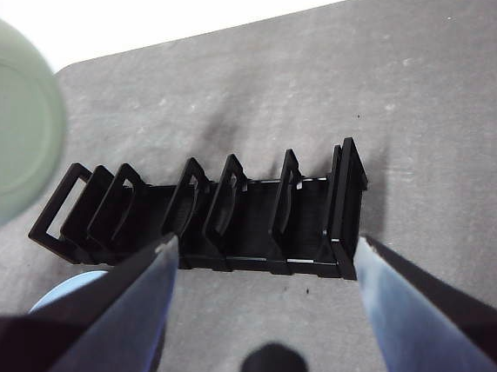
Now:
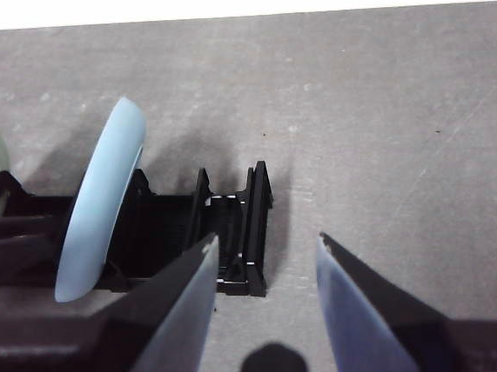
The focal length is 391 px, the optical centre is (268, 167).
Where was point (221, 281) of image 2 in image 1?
[311, 261]
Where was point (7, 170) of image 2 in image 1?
[128, 163]
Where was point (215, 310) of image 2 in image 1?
[306, 292]
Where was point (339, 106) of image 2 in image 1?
[445, 78]
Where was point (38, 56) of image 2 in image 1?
[158, 68]
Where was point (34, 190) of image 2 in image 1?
[152, 182]
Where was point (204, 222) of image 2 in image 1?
[297, 205]
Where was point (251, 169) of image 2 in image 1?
[337, 147]
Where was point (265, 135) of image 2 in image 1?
[359, 116]
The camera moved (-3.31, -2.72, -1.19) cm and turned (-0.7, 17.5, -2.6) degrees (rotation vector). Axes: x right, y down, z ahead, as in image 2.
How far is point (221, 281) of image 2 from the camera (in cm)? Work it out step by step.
Match in image 1: (311, 261)
Lens distortion: small
Corrected for the turn = (311, 261) rotated by (0.7, -17.5, 2.6) degrees = (186, 256)
Disparity in x = 186 - 221 = -35 px
Pixels from centre = 186 - 268 = -82 px
Depth = (focal length × move right - pixels from centre × move ahead) / disparity = (391 × (-3.31) - (-82) × (-1.19)) / (-35) = (-1294.21 - 97.58) / (-35) = -1391.79 / (-35) = 39.8 cm
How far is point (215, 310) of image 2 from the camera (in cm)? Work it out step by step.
Match in image 1: (306, 292)
Lens distortion: small
Corrected for the turn = (306, 292) rotated by (0.7, -17.5, 2.6) degrees = (180, 288)
Disparity in x = 180 - 215 = -35 px
Pixels from centre = 180 - 268 = -88 px
Depth = (focal length × move right - pixels from centre × move ahead) / disparity = (391 × (-3.31) - (-88) × (-1.19)) / (-35) = (-1294.21 - 104.72) / (-35) = -1398.93 / (-35) = 40.0 cm
